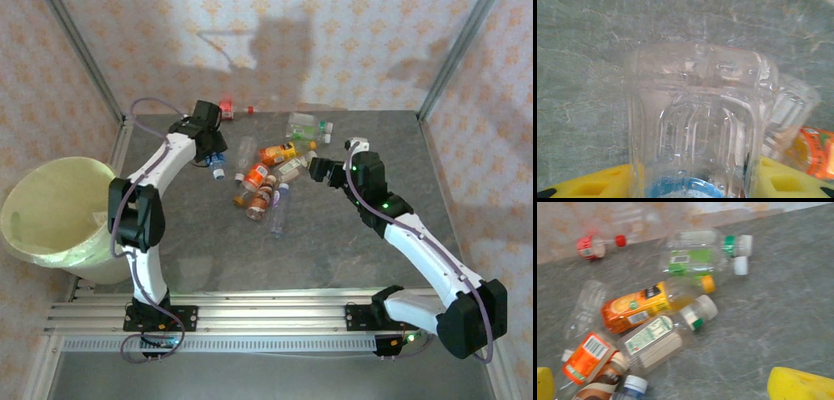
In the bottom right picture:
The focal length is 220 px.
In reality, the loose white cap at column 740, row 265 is 2.4 centimetres wide.
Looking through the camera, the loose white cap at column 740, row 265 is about 36.6 centimetres away.
